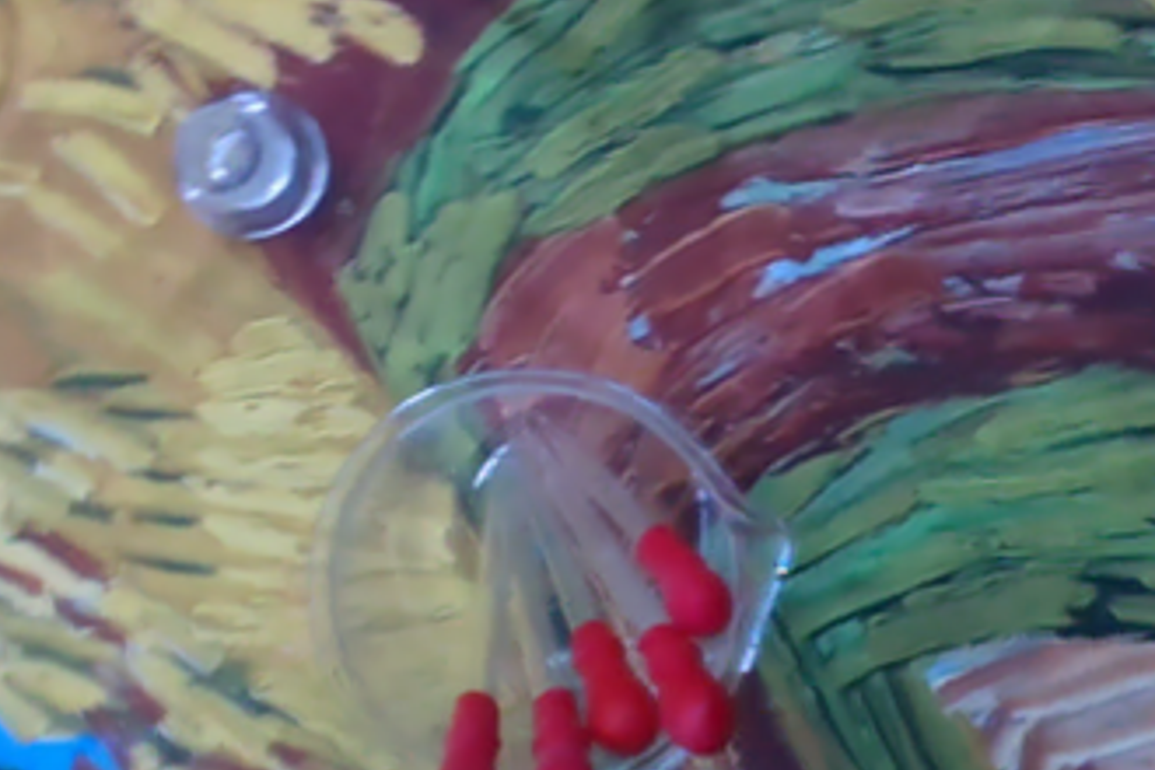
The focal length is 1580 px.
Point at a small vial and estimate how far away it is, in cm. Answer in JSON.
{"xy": [253, 166], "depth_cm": 40.6}
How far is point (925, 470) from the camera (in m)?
0.407
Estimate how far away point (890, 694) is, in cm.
40.8
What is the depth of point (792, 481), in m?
0.408
